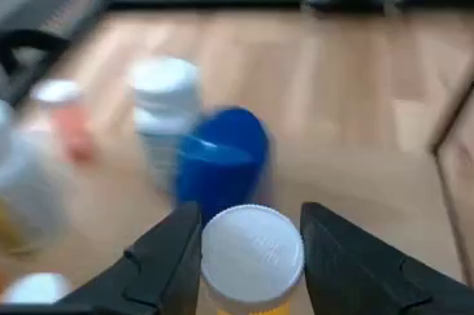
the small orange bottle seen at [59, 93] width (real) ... 1 in
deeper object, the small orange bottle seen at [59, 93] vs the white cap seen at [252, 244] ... The small orange bottle
